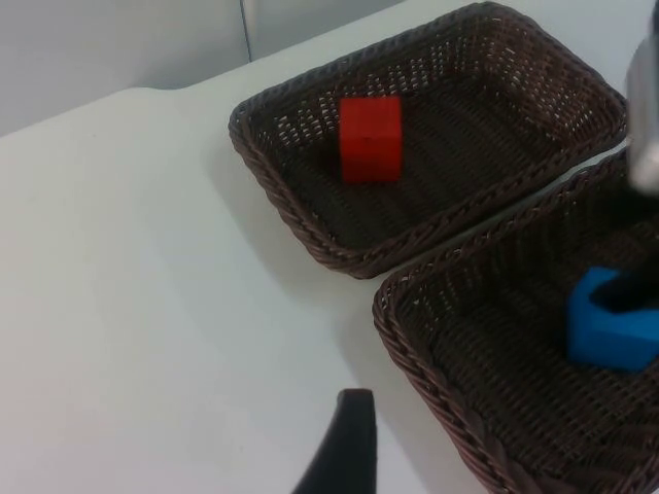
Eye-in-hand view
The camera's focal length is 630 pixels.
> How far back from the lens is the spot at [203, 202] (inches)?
21.7 in
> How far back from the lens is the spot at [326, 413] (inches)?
17.6 in
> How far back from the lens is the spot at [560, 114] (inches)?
21.7 in
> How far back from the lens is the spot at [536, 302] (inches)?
18.7 in
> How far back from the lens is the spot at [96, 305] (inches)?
19.6 in
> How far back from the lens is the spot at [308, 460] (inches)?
16.9 in
